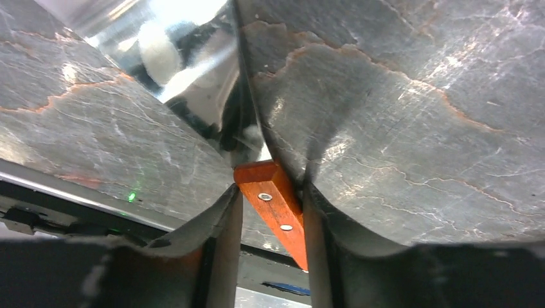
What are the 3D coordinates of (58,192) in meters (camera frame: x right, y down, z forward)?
(-0.157, 0.026, 0.198)

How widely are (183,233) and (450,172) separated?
11.6 centimetres

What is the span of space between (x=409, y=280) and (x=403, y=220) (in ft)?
0.465

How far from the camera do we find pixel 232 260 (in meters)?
0.108

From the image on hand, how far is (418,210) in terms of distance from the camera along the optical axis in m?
0.156

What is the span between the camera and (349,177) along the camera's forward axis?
0.456 ft

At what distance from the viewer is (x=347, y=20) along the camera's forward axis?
0.079 m

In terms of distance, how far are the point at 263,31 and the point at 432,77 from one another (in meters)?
0.056

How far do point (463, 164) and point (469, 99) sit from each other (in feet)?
0.126

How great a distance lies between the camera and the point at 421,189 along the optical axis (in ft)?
0.457

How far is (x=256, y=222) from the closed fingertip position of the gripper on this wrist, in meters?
0.057

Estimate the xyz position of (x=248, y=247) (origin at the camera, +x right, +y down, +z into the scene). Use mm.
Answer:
(-25, 79, 239)

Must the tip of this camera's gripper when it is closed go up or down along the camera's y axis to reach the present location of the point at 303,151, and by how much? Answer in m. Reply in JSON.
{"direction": "up", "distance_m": 0.020}

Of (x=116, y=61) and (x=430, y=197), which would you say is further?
(x=430, y=197)

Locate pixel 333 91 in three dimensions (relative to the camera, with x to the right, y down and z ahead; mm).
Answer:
(20, -23, 99)

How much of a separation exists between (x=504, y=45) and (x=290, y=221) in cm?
11.5

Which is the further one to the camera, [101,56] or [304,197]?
[304,197]

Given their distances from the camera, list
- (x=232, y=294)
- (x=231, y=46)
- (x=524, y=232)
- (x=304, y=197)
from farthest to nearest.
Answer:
(x=524, y=232)
(x=304, y=197)
(x=232, y=294)
(x=231, y=46)

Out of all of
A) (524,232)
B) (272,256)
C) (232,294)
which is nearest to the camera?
(232,294)

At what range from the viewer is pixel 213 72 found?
3.89 inches

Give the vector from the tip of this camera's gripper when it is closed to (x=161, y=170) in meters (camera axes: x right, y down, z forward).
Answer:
(-0.063, -0.010, 0.007)

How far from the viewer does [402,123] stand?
10.6cm

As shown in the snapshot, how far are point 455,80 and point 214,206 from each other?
9.6 cm

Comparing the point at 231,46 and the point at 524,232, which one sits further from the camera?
the point at 524,232

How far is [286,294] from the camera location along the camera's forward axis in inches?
13.40

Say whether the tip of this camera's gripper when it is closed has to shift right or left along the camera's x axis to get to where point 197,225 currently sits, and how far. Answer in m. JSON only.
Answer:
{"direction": "left", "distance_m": 0.024}

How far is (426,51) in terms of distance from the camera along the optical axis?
83mm
